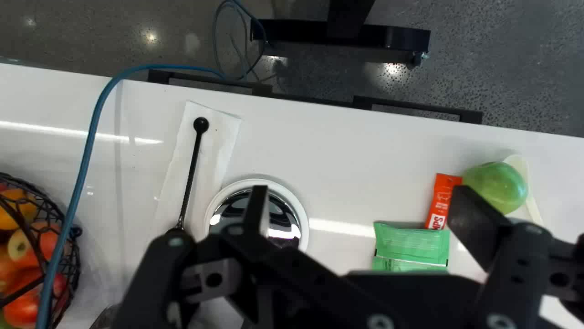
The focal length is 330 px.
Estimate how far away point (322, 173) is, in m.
0.473
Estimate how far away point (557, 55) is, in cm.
121.6
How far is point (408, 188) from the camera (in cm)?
46.8
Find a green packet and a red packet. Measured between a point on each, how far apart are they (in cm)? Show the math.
Green packet: pixel (410, 249), depth: about 45.0 cm
Red packet: pixel (439, 218), depth: about 45.7 cm
Gap in the image plane: about 5.8 cm
Depth gap = 45.7 - 45.0 = 0.7 cm
Straight-line distance = sqrt(gap in the image plane^2 + depth gap^2) = sqrt(5.8^2 + 0.7^2) = 5.8 cm
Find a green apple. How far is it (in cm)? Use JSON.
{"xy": [493, 178], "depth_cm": 40.1}
